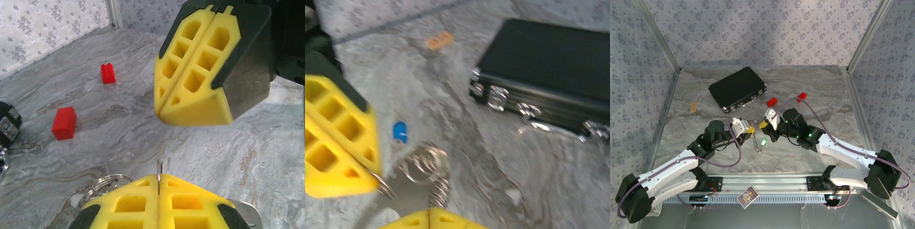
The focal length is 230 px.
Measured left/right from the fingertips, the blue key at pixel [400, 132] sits 43 mm to the left.
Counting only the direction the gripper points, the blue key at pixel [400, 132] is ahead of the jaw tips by 266 mm.
